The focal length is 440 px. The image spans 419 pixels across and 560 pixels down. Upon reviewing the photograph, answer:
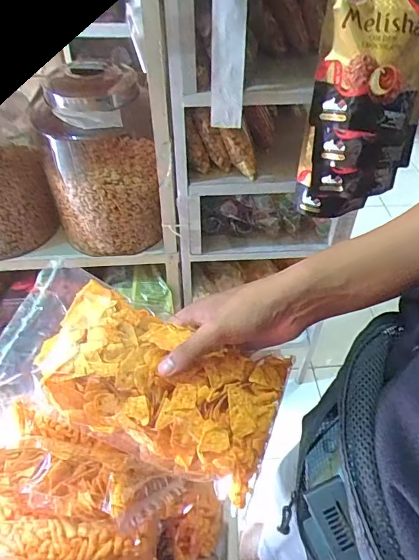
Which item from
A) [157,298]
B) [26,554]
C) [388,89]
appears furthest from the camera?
[157,298]

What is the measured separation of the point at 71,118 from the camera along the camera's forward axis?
0.788 meters

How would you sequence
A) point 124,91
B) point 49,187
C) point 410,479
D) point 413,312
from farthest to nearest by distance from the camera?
1. point 49,187
2. point 124,91
3. point 413,312
4. point 410,479

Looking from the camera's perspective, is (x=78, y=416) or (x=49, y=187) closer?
(x=78, y=416)

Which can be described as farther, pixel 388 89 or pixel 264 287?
pixel 388 89

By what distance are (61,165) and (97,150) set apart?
0.159 m

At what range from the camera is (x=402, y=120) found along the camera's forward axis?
0.683 metres

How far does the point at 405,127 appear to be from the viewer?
2.278 ft

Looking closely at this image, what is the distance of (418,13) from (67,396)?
686 millimetres

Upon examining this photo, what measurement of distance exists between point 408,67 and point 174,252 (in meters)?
0.577

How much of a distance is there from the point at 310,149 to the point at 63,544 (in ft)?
2.263

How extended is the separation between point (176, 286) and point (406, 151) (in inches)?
22.98

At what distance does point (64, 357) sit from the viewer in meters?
0.373

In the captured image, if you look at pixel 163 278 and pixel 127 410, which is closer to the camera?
pixel 127 410

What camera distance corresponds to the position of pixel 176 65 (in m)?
0.683

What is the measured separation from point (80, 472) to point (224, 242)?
67.8 centimetres

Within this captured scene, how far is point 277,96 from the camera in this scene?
29.46 inches

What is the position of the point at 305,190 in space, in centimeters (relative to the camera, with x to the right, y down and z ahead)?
(18.6, -17.3, 85.0)

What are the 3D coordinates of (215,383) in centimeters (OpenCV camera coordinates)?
(0.5, 8.7, 36.9)

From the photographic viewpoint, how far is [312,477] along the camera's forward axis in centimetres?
40.5

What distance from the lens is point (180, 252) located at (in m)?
1.007

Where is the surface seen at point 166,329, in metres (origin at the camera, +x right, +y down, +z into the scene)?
(-0.037, 0.043, 0.380)

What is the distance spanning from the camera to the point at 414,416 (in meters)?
0.281
